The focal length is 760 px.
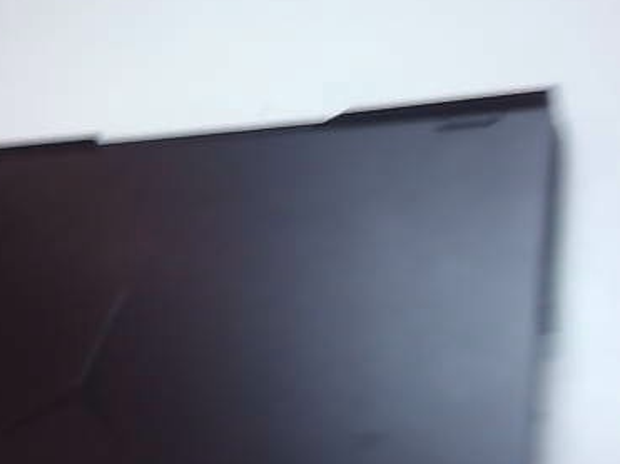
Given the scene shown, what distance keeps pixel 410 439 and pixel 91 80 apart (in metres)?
0.385

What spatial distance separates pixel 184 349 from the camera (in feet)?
1.044

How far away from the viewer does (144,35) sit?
1.828 feet

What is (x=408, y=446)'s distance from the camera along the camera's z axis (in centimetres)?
25.8

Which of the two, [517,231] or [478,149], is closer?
[517,231]

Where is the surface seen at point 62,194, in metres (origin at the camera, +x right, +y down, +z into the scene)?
(-0.140, -0.021, 0.423)

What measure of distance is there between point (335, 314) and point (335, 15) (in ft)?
0.809

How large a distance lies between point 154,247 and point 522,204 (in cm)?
17.1

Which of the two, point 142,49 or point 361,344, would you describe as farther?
point 142,49

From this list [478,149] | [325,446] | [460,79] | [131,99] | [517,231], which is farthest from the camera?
[131,99]

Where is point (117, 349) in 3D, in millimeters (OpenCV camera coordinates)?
(-85, 52, 331)

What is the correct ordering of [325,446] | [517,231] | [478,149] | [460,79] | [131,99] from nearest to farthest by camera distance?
[325,446] < [517,231] < [478,149] < [460,79] < [131,99]

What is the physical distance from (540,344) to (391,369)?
0.052 metres

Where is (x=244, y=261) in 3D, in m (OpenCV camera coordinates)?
(-0.029, 0.013, 0.340)

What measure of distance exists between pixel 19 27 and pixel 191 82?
0.247 m

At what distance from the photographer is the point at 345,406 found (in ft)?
0.904

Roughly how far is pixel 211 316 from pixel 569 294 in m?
0.144

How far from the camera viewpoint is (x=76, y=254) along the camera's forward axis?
0.384 m

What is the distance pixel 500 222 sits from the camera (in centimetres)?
30.5

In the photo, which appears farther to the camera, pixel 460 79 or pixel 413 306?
pixel 460 79

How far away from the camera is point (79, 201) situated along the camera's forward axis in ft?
1.355

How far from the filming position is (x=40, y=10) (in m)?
0.652

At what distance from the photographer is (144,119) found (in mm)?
483
